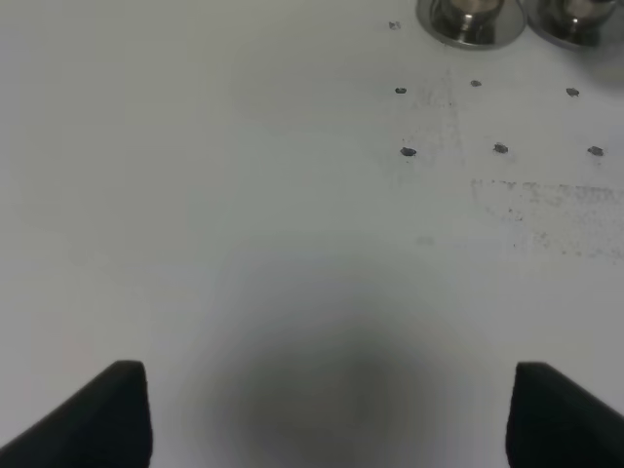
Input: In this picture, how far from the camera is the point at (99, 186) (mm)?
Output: 406 mm.
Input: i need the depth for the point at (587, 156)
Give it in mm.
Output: 432 mm.
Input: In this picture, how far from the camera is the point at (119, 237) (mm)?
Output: 382 mm.
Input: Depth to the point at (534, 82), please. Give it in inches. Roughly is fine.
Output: 19 in.
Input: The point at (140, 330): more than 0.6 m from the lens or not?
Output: Nope.
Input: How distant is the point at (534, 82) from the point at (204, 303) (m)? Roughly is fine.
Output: 0.32 m.
